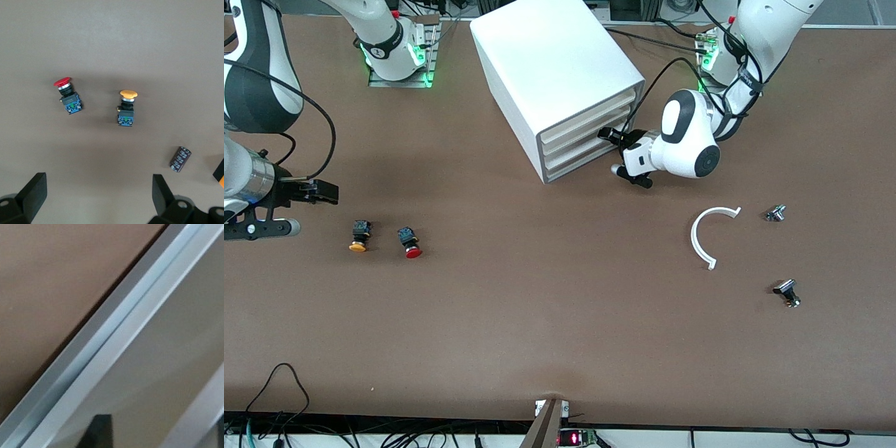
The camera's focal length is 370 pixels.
**Please report the distance between the lens and the surface at (46, 326). I need it in mm. Answer in a sentence.**
The picture puts the surface at (46, 326) at a depth of 186 millimeters.

**Q: distance between the surface at (33, 401) and the surface at (46, 326) (mm)? Answer in a sentence.**
distance from the surface at (33, 401) to the surface at (46, 326) is roughly 36 millimeters

**Depth estimate for the surface at (12, 310), please. I need it in mm. Answer in a sentence.**
In camera coordinates, the surface at (12, 310) has a depth of 172 millimeters.

**Give the 3D distance separating the surface at (33, 229) and the surface at (7, 445). I need it in mm. Answer in a sentence.**
As the crow flies, the surface at (33, 229) to the surface at (7, 445) is 103 millimeters.

**how far away is the surface at (12, 310) from the surface at (94, 397)
I need it in mm. Answer in a sentence.**
The distance of the surface at (94, 397) from the surface at (12, 310) is about 58 millimeters.

**What's the depth of the surface at (94, 397) in this frame (mm)? Answer in a sentence.**
The range from the camera to the surface at (94, 397) is 191 millimeters.

**Range to the surface at (7, 445) (mm)? Answer in a sentence.**
The distance between the lens and the surface at (7, 445) is 193 millimeters.

